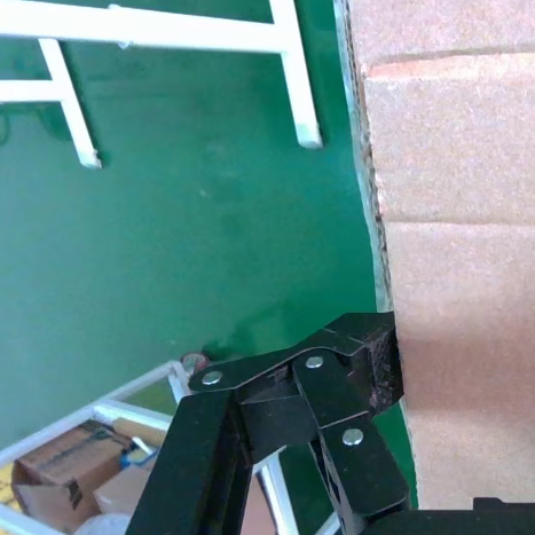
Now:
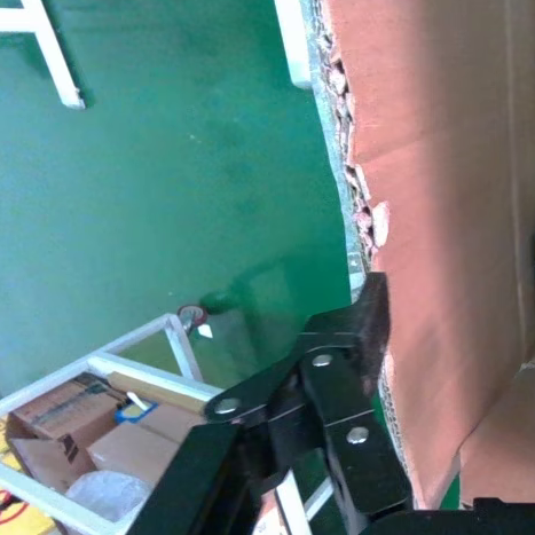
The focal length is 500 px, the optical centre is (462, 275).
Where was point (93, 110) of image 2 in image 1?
[108, 169]
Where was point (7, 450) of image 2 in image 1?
[12, 498]
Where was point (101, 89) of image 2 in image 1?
[117, 151]
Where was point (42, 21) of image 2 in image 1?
[68, 90]
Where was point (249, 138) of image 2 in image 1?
[254, 192]
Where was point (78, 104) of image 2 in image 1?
[95, 164]
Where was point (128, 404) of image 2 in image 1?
[133, 449]
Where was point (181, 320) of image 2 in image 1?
[184, 366]
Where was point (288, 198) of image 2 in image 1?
[290, 247]
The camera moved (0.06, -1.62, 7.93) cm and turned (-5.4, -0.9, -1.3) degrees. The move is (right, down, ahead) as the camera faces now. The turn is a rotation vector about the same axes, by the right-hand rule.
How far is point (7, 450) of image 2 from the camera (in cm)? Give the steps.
Same point in image 1: (12, 498)
Lens distortion: small
Without the rotation = (12, 498) rotated by (5.4, 0.9, 1.3) degrees = (37, 432)
Disparity in x = 37 - 7 = 30 px
Pixels from centre = 37 - 462 = -425 px
Depth = (focal length · move right - pixels from centre · move ahead) / disparity = (500 · 0.06 - (-425) · 7.93) / 30 = (30 - (-3370.25)) / 30 = 3400.25 / 30 = 113.3 cm
